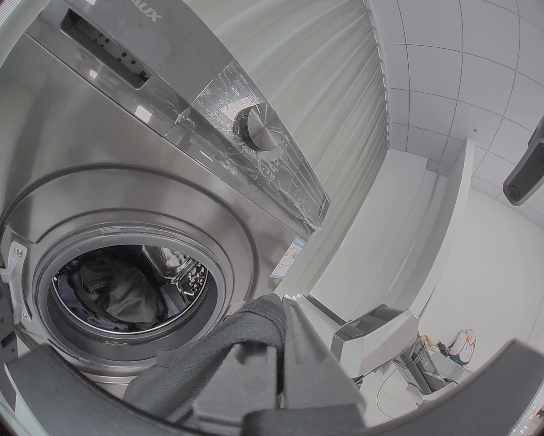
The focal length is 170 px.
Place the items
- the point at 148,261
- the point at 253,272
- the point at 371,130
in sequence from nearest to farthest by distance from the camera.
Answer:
1. the point at 253,272
2. the point at 148,261
3. the point at 371,130

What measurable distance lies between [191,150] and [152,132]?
4.3 centimetres

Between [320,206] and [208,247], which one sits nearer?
[208,247]

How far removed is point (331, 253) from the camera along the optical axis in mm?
2348

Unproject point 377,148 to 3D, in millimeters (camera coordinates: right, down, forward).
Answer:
(1495, -971, 2045)

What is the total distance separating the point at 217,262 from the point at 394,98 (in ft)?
8.63

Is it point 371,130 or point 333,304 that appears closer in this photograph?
point 371,130

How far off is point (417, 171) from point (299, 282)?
2500 mm

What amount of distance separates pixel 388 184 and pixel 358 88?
5.513 ft

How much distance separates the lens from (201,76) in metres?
0.13

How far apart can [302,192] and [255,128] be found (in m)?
0.16

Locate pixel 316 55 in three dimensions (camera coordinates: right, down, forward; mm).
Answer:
(286, -1044, 800)

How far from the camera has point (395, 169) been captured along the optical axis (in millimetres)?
2319

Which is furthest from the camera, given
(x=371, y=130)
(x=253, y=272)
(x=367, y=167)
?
(x=367, y=167)

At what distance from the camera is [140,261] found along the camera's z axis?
1.368 feet

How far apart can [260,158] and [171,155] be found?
11.0cm

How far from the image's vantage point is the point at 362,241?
2.32 m

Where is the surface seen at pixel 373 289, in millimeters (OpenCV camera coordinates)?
(1408, 1006, 2058)

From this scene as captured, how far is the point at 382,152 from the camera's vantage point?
7.378ft

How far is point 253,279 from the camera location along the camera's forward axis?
0.34 m

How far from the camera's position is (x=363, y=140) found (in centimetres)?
163.9

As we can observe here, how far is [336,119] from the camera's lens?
1187 millimetres

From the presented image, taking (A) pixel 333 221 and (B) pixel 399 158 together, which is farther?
(B) pixel 399 158
